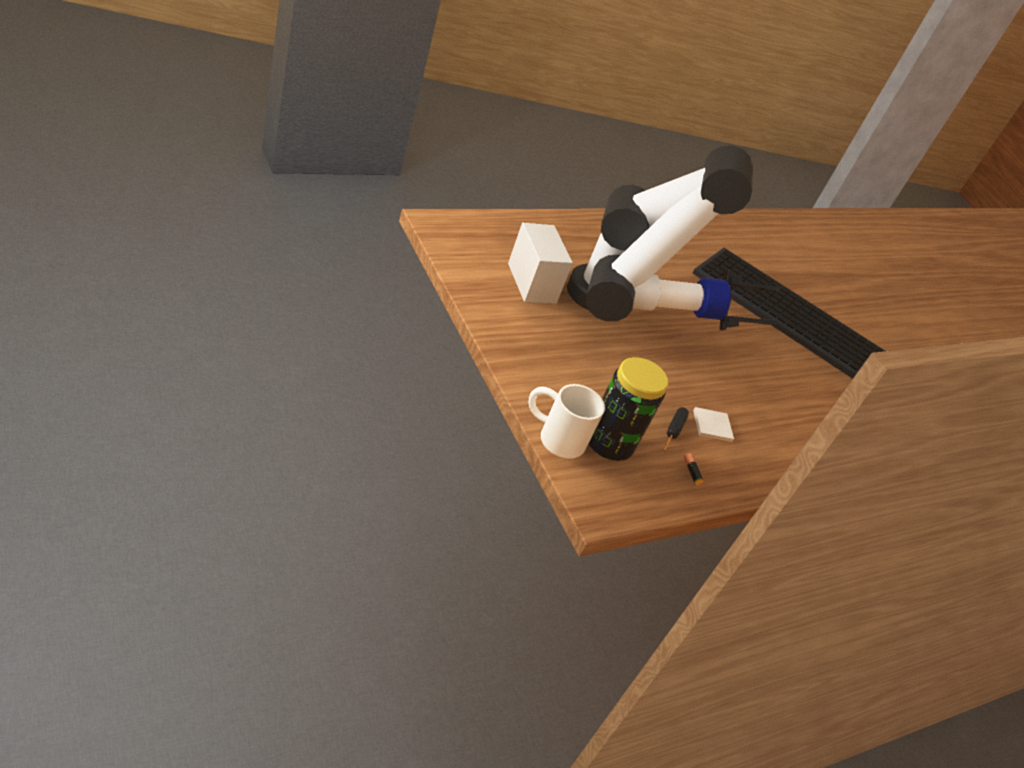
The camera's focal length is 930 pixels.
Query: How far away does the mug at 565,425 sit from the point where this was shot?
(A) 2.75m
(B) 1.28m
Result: (B) 1.28m
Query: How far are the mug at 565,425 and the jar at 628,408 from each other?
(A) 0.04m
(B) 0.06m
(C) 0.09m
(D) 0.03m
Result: (C) 0.09m
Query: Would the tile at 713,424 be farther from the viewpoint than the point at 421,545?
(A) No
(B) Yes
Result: (A) No
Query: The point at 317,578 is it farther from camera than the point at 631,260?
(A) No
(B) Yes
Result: (B) Yes
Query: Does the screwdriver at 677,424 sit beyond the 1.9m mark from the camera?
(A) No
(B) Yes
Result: (A) No
